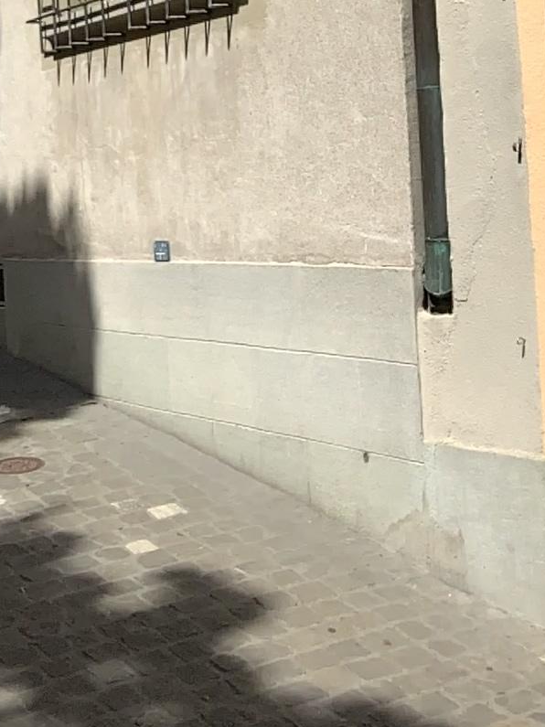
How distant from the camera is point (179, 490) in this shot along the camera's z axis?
4.81m

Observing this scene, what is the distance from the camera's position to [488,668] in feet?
11.5

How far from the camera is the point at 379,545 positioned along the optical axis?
428 centimetres

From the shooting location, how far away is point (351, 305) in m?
4.30

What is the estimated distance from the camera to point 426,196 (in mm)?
3932

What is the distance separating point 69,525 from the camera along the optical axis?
14.7ft

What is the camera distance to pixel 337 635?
3686 mm

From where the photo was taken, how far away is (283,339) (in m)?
4.63

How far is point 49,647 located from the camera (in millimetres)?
3672
